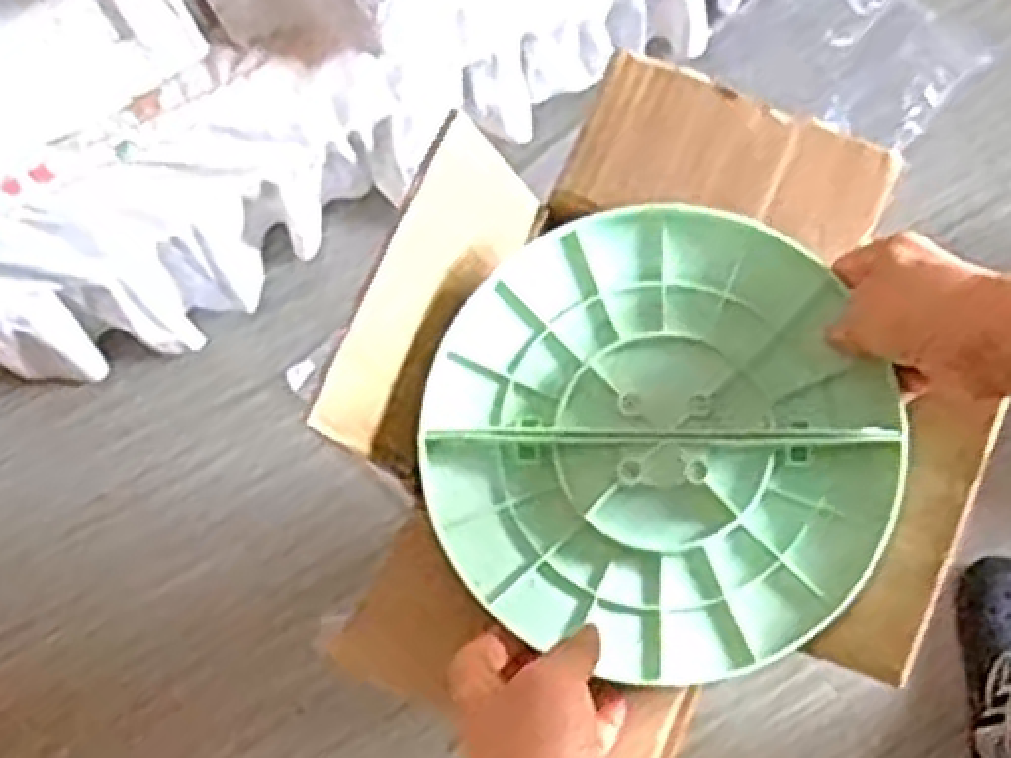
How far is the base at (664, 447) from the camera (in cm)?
60.6
